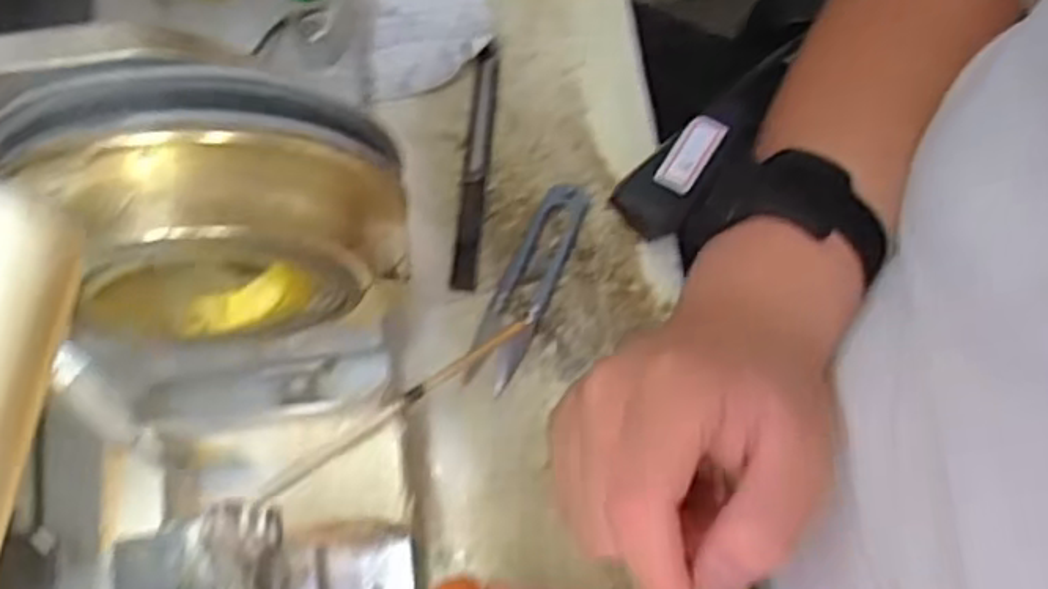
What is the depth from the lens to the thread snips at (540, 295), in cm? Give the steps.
Opposite edges: (585, 190), (494, 393)
Real size across the view ~ 9.8 cm
Size in the image = sqrt((585 - 494)**2 + (393 - 190)**2) = 222 px
Focal length ~ 970 px
Depth = focal length * real size / size in the image = 970 * 9.8 / 222 = 42.8 cm
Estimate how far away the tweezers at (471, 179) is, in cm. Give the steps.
Opposite edges: (490, 40), (463, 291)
Real size across the view ~ 11.7 cm
Size in the image = sqrt((490 - 463)**2 + (291 - 40)**2) = 252 px
Depth = focal length * real size / size in the image = 970 * 11.7 / 252 = 45.0 cm
